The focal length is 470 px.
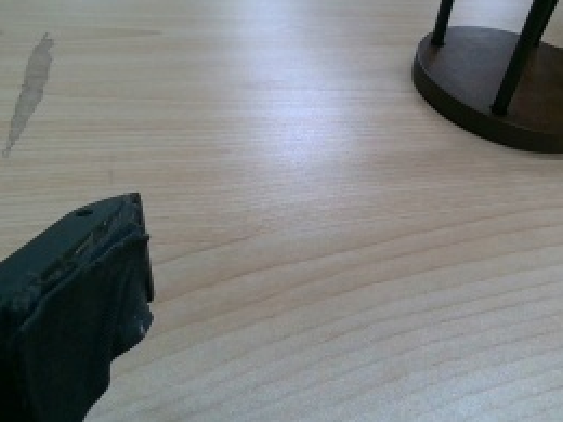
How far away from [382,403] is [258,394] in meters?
0.032

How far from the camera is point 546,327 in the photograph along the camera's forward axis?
138 millimetres

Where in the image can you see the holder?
(525, 96)

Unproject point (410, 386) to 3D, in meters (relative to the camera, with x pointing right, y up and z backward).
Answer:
(0.035, -0.047, -0.123)

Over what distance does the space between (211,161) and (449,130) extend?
109 mm

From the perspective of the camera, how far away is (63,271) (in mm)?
65

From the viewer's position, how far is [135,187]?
0.168 meters

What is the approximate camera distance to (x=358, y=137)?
20.0 centimetres

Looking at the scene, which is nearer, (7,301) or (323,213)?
(7,301)

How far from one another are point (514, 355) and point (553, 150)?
0.114m

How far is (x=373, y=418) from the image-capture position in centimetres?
11.7

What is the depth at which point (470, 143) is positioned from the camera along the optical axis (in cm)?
20.4

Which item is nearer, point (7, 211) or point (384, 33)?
point (7, 211)

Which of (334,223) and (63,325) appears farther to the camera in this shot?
(334,223)

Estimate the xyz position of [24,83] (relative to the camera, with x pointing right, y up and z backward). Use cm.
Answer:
(-10.6, 5.4, -20.6)

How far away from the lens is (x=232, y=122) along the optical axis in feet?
0.655

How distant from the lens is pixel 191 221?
159mm

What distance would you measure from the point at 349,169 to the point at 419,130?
0.047m
